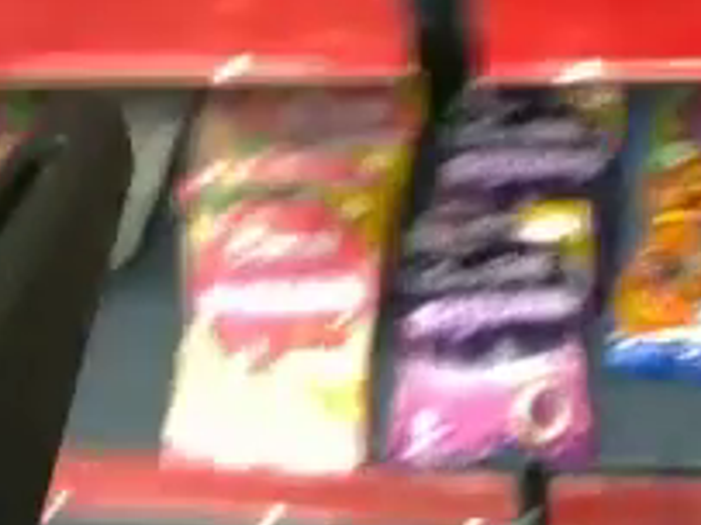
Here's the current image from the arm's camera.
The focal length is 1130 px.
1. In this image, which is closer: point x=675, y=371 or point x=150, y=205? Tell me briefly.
Point x=675, y=371 is in front.
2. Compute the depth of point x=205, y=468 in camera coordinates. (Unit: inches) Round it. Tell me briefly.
Maybe 26 inches.
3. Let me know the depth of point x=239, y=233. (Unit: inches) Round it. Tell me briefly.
27 inches.
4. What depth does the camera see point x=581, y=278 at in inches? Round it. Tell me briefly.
About 25 inches.
